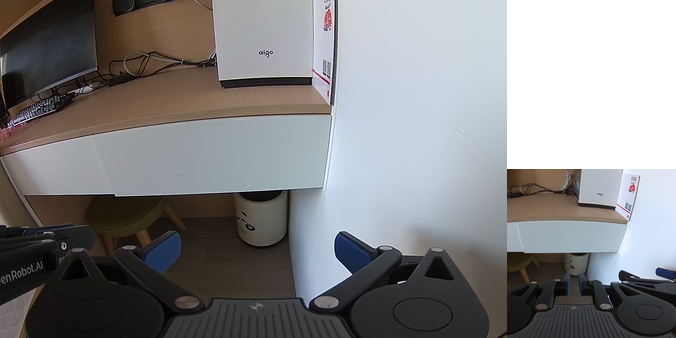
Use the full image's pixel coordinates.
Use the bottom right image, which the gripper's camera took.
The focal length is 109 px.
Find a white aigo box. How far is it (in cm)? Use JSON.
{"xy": [600, 180], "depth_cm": 43.2}
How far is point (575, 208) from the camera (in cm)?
48.9
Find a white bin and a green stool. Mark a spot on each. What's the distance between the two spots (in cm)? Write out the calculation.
White bin: pixel (576, 263), depth ≈ 103.1 cm
Green stool: pixel (514, 262), depth ≈ 81.2 cm
Offset in the image plane ≈ 53.4 cm
Depth offset = 103.1 - 81.2 = 21.9 cm
Total distance = sqrt(offset in the image plane^2 + depth offset^2) = sqrt(53.4^2 + 21.9^2) = 57.7 cm
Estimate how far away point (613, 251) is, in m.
0.52
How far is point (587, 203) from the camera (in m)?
0.51
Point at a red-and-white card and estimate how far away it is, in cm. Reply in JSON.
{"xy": [629, 195], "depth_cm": 39.8}
